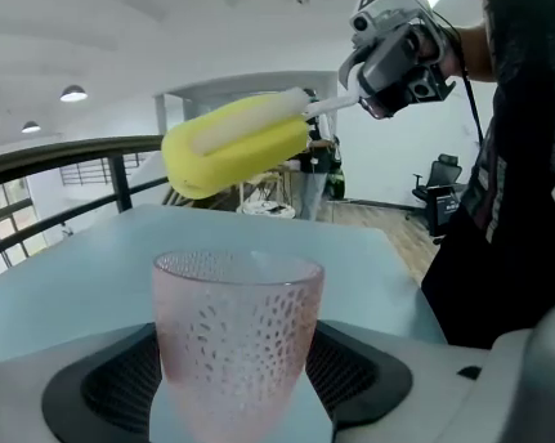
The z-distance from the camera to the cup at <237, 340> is 0.05m.
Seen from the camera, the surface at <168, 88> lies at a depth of 3.14m.
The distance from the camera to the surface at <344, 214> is 3.13m.
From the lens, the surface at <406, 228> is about 2.85m away.
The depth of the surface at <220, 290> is 0.05m.
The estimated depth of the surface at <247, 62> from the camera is 2.98m.
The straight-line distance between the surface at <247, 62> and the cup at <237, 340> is 4.18m.
